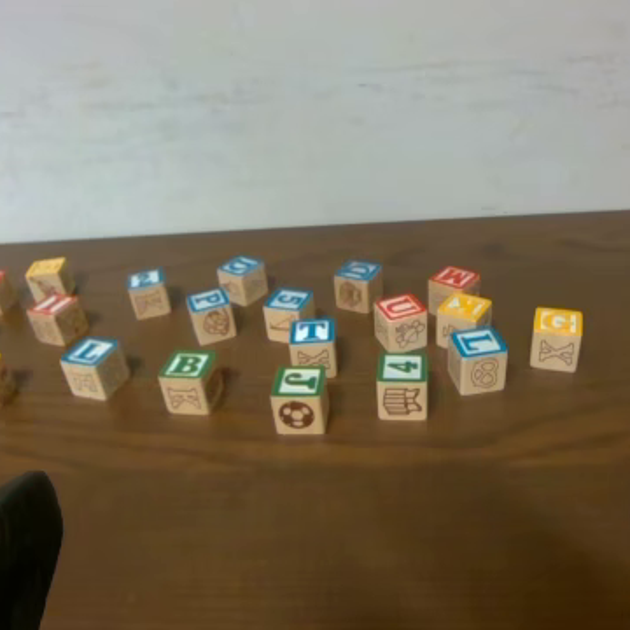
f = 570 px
Input: So how far away from us is the block at <300, 401> in this picture, in centimeters? Answer in JSON.
Output: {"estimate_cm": 33.5}
Input: For a two-finger grasp, how wide is the block at <300, 401>, in centimeters? Answer in JSON.
Output: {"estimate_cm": 3.3}
